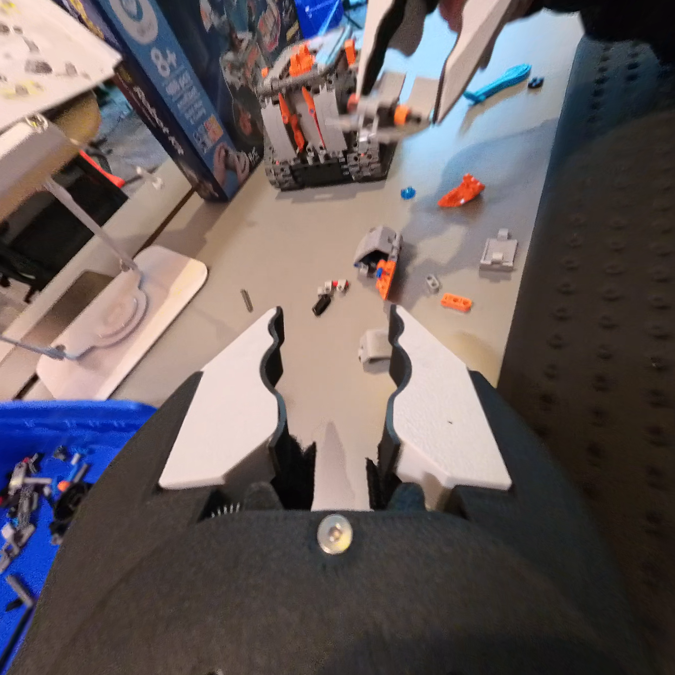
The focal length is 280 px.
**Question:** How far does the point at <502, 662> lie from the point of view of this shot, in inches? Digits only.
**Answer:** 1.5

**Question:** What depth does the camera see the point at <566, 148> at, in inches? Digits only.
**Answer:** 10.2

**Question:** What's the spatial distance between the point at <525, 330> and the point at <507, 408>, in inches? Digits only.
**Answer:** 5.9

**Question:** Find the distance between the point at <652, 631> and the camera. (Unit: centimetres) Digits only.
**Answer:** 11.9

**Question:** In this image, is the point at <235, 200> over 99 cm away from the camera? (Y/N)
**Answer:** N

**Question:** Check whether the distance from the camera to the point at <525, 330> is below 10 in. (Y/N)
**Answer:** Y

